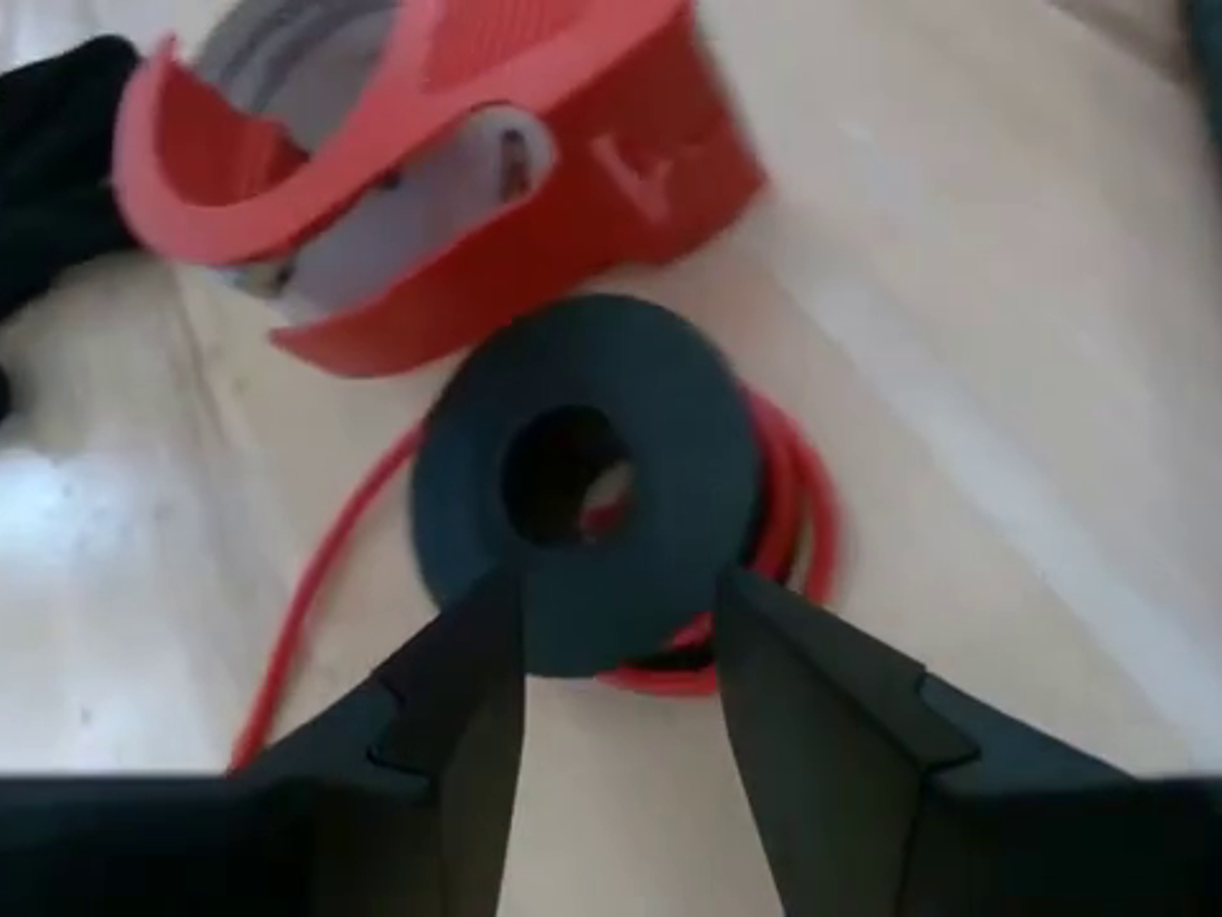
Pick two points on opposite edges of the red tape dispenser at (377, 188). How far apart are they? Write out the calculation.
True span ≈ 13.9 cm
Edge pixels: (118, 188), (757, 188)
Apparent span = 757 - 118 = 639 px
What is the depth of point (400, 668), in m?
0.072
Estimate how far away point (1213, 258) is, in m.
0.138
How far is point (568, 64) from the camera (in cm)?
13.3
